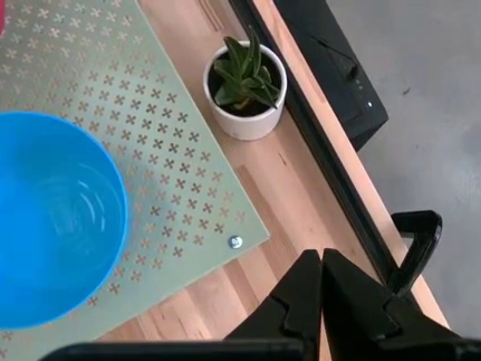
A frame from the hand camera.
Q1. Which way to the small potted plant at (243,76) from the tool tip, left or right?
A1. left

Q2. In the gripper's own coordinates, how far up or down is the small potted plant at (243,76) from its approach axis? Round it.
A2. up by 5 cm

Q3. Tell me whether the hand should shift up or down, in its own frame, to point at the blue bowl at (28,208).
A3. down

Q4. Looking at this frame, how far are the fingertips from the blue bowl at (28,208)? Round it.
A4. 22 cm

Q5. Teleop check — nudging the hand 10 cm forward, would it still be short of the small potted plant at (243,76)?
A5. yes

